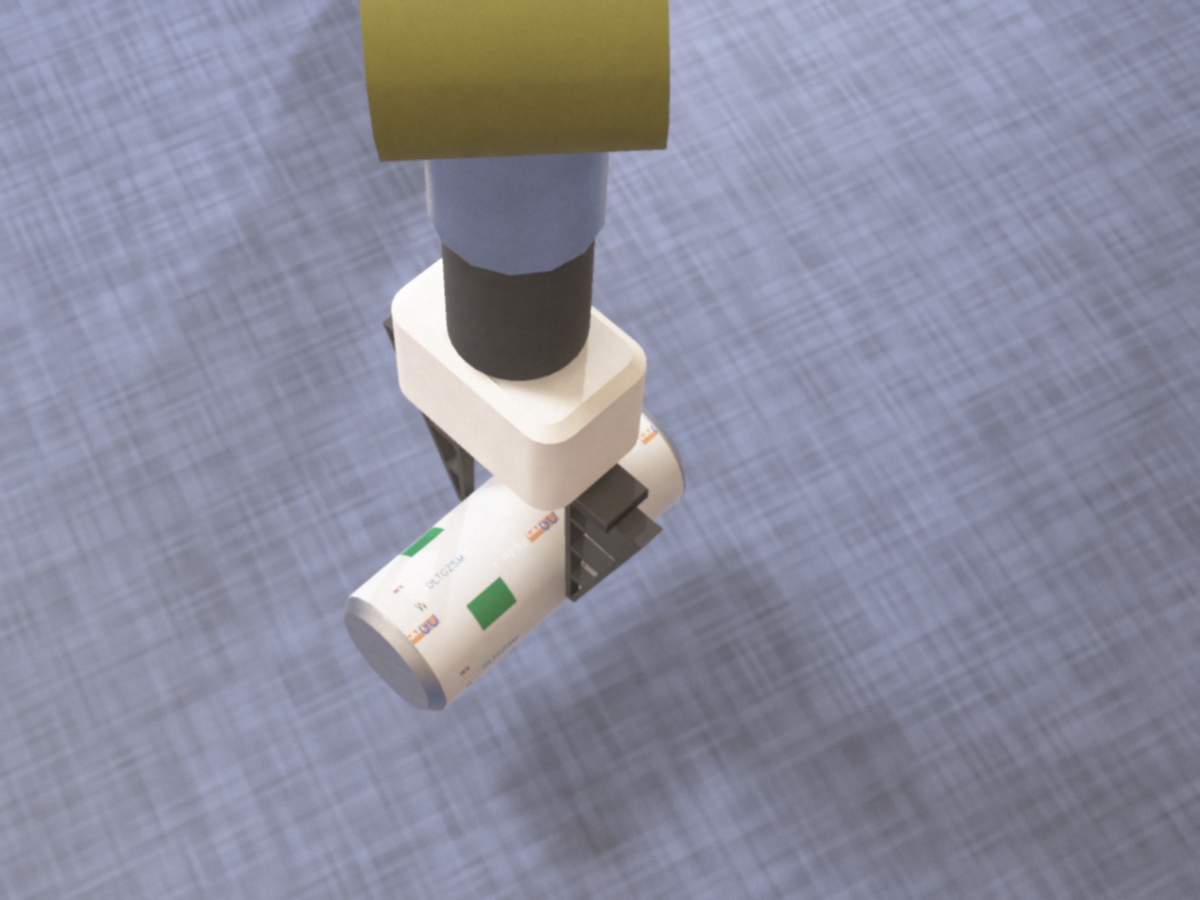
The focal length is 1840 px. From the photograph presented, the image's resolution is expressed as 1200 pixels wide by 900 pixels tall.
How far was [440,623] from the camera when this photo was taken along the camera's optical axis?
644mm

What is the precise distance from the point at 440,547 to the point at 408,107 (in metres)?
0.26

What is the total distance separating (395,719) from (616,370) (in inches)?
10.46

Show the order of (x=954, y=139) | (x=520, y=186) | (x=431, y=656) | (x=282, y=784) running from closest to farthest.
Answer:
(x=520, y=186) → (x=431, y=656) → (x=282, y=784) → (x=954, y=139)

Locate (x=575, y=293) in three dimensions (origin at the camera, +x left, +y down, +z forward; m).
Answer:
(0.007, -0.045, 0.526)

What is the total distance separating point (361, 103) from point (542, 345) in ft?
1.35

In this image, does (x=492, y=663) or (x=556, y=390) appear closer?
(x=556, y=390)

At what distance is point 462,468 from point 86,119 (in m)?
0.35

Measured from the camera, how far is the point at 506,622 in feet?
2.16

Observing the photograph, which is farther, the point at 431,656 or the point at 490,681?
the point at 490,681

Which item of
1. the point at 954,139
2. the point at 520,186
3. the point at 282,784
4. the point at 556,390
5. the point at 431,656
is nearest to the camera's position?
the point at 520,186

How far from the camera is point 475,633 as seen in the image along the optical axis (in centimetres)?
65.1

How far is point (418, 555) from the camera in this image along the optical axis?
0.66 m

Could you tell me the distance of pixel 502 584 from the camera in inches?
25.81

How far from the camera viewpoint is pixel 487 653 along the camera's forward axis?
658mm

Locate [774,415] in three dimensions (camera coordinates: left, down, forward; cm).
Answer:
(-7.9, -1.6, 83.1)

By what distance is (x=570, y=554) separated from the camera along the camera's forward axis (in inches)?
25.38

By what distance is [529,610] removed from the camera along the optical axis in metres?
0.66

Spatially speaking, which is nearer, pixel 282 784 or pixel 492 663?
pixel 492 663

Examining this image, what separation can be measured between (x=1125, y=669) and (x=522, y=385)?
0.35m

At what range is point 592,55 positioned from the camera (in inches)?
16.74

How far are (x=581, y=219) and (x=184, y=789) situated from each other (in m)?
0.37

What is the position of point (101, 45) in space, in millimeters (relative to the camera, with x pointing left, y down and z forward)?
(252, -204, 928)
